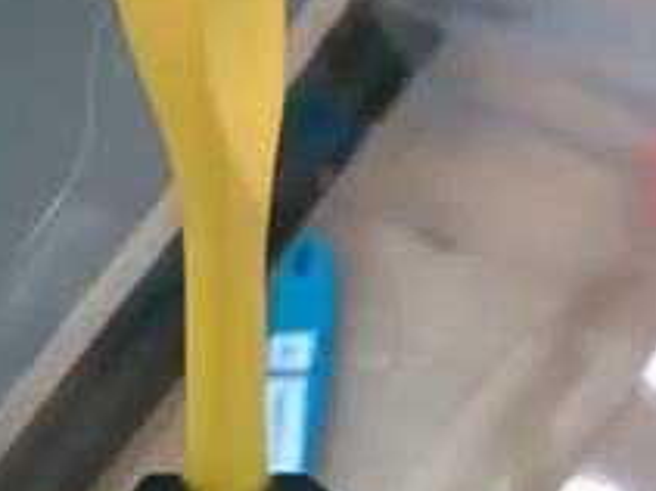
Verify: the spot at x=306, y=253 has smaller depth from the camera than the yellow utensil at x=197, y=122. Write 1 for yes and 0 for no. 0
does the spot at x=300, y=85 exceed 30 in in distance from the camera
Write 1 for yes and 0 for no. 0
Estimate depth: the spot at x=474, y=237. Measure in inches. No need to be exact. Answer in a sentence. The spot at x=474, y=237 sits 11 in from the camera.
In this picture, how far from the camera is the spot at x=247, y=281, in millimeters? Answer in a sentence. In camera coordinates, the spot at x=247, y=281 has a depth of 103 mm.
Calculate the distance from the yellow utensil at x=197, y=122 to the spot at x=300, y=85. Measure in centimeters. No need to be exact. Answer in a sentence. A straight line from the yellow utensil at x=197, y=122 to the spot at x=300, y=85 would be 20 cm long.
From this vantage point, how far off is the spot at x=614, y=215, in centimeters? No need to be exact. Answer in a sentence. Relative to the camera, the spot at x=614, y=215 sits at a depth of 27 cm.
